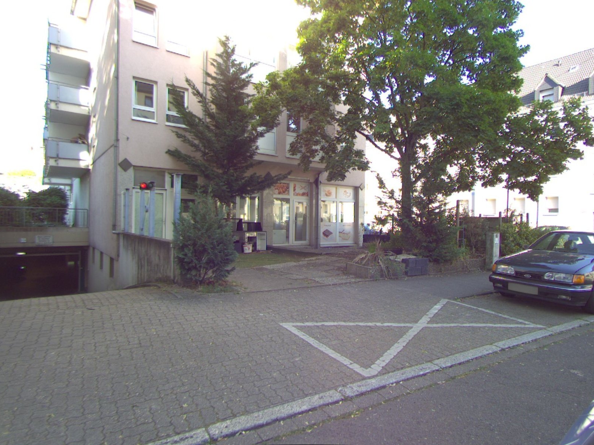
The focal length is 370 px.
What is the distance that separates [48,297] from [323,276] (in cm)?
1865

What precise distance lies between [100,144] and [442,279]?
15.0 m

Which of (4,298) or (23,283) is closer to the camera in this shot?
(4,298)

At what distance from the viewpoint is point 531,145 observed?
35.9ft

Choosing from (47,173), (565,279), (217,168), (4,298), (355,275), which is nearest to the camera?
(565,279)

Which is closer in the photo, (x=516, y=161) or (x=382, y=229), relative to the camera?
(x=516, y=161)

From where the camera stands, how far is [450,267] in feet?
33.1

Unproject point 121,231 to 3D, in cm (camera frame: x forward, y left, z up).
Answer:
(1248, 582, -30)

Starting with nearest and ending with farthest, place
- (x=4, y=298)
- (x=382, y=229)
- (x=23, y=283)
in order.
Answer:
1. (x=382, y=229)
2. (x=4, y=298)
3. (x=23, y=283)

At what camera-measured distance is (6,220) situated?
18.8m

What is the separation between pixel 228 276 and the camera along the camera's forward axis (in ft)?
28.2

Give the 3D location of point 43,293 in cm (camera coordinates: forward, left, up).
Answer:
(2190, 1467, -395)

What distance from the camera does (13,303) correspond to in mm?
19249

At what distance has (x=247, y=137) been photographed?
1263 centimetres

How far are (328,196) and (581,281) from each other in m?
13.4

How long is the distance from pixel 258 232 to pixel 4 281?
2089cm

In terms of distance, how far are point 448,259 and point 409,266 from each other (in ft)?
5.30

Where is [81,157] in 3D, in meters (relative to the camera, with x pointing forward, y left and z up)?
(19.21, 11.05, 3.23)

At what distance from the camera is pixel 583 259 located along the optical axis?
21.1 feet

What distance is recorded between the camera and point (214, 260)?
7.22 meters

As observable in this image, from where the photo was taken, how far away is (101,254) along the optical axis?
55.5ft

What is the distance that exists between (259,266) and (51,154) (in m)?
14.4

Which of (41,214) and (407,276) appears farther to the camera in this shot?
(41,214)
